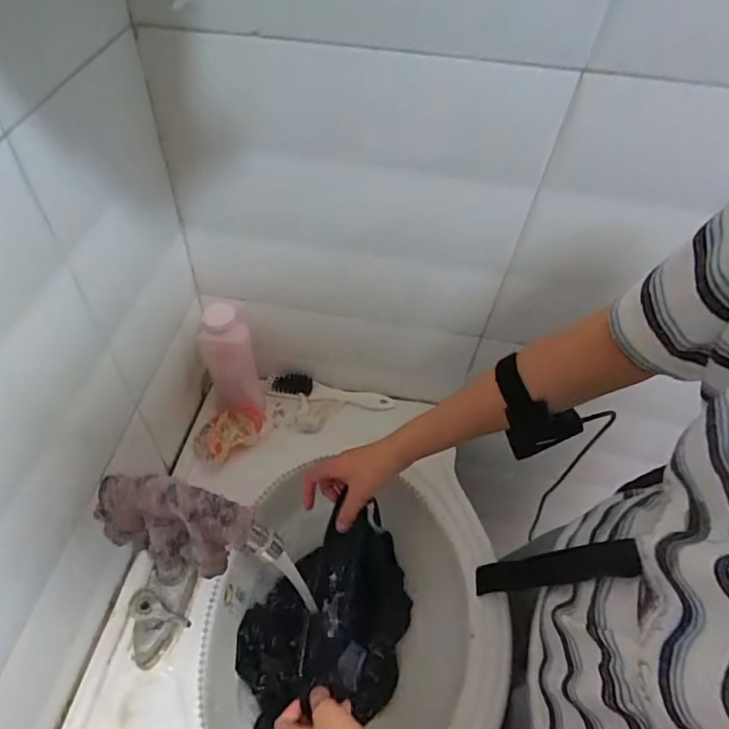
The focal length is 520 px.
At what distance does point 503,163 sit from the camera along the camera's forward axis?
0.49m

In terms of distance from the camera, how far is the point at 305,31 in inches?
16.68

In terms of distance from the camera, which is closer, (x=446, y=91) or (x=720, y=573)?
(x=720, y=573)

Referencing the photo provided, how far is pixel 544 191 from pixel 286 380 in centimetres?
42.7

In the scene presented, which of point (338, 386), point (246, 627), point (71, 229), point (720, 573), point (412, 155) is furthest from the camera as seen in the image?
point (338, 386)

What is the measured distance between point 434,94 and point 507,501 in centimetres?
77.0

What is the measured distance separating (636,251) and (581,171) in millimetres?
96

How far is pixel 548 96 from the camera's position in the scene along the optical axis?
440mm

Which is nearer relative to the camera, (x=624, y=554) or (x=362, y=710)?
(x=624, y=554)

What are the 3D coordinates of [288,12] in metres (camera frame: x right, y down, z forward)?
(-0.059, -0.266, 0.406)

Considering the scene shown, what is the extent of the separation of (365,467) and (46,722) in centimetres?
41.6

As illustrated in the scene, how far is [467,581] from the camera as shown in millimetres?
619

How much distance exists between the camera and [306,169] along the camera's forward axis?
52.5 centimetres

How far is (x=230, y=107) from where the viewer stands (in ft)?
1.63

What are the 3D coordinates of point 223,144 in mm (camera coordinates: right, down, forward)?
(-143, -221, 528)

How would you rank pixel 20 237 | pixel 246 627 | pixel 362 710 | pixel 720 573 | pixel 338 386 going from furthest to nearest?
1. pixel 338 386
2. pixel 246 627
3. pixel 362 710
4. pixel 20 237
5. pixel 720 573

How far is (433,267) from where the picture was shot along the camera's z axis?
1.949ft

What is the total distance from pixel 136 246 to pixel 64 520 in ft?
0.90

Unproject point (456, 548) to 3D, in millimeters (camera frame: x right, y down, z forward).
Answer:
(114, 230, 644)

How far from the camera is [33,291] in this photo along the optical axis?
392 mm

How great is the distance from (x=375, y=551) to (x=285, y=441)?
0.643 feet

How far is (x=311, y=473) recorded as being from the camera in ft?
1.93
